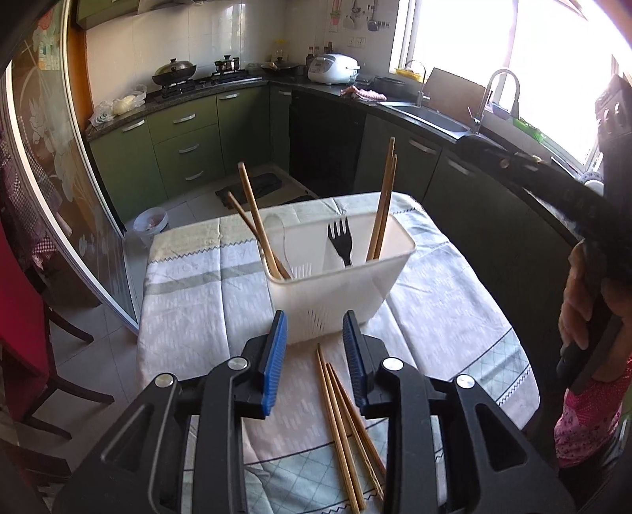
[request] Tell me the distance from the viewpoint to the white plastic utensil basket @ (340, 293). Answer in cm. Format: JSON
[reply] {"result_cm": 23.4}
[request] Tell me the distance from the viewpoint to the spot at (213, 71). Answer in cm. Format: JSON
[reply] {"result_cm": 141.1}
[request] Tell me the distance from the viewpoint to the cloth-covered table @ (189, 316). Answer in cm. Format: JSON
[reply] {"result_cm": 32.7}
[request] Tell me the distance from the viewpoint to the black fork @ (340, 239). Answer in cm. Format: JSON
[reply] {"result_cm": 26.4}
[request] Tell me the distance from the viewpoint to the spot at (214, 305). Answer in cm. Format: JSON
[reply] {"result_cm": 34.4}
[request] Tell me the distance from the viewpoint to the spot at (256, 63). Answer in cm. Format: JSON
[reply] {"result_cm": 160.4}
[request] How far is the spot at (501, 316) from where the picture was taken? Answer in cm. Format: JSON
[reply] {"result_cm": 35.5}
